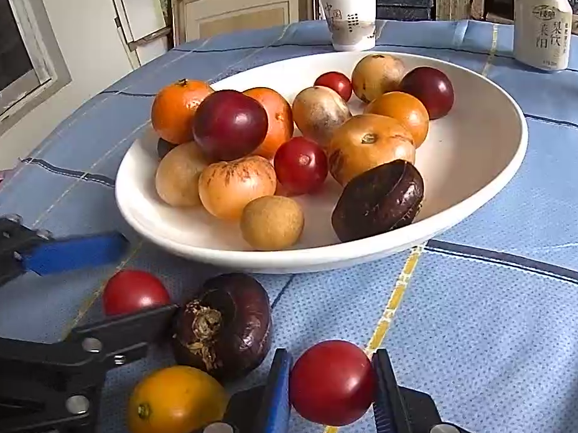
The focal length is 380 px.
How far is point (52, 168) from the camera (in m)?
0.333
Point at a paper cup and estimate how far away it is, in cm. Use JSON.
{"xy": [349, 4], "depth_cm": 36.6}
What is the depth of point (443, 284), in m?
0.167
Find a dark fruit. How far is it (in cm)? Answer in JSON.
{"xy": [231, 122], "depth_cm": 17.8}
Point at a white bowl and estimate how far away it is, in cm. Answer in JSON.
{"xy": [470, 155], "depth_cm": 21.0}
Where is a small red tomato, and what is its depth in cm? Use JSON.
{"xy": [331, 383], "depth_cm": 10.8}
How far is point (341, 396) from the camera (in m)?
0.107
